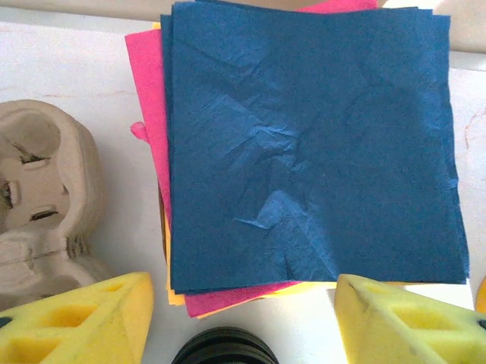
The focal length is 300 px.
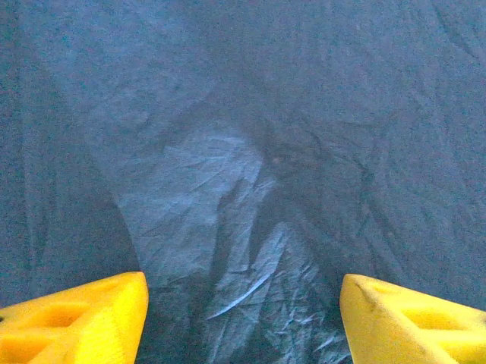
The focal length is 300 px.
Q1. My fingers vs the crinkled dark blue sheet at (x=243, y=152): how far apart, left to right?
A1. 1 mm left.

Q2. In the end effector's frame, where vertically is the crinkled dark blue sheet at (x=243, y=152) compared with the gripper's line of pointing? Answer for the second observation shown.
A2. 37 mm up.

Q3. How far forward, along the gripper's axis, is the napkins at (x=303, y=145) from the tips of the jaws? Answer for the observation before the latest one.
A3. 131 mm.

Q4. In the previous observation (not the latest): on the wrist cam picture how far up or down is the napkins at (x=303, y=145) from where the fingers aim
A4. 1 mm up.

